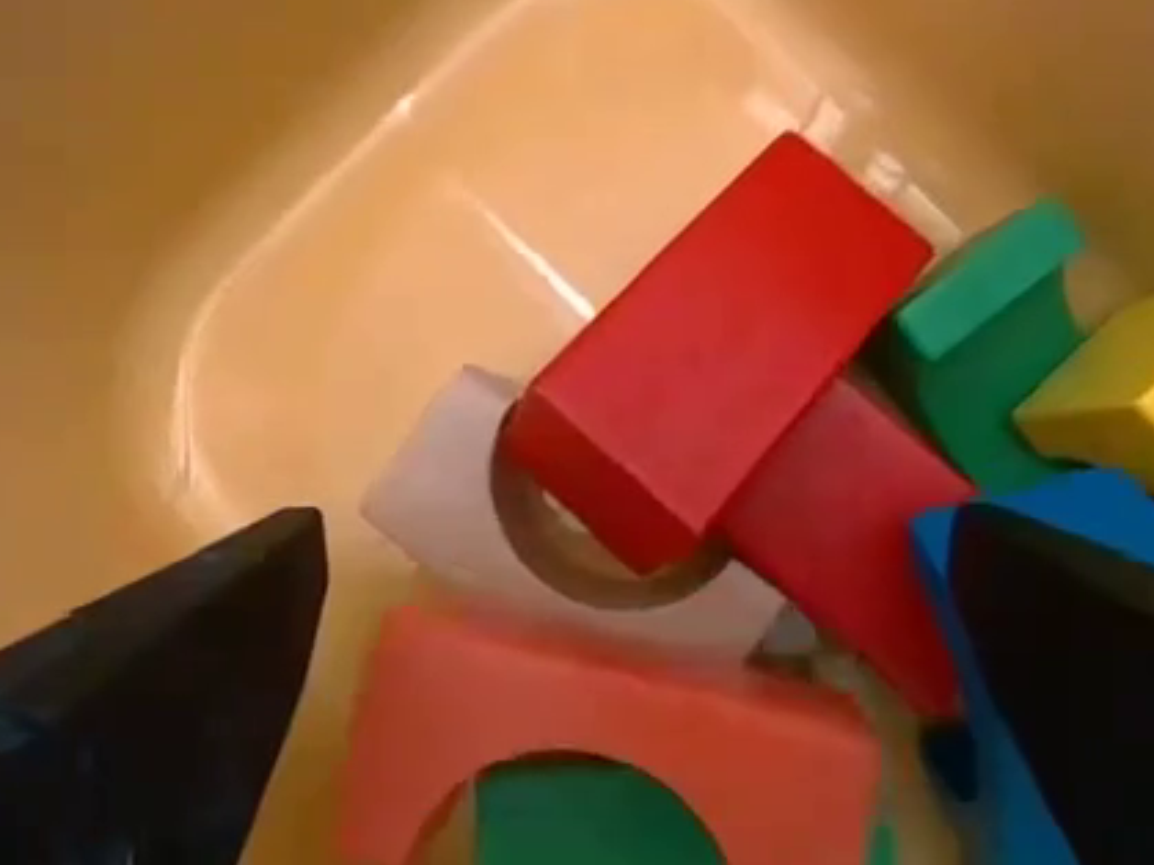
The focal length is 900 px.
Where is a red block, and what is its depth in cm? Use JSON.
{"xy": [656, 409], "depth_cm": 11.3}
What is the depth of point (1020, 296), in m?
0.136
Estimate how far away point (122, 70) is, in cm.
12.5
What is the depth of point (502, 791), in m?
0.116
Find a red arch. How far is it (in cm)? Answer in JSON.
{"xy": [486, 690], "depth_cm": 11.2}
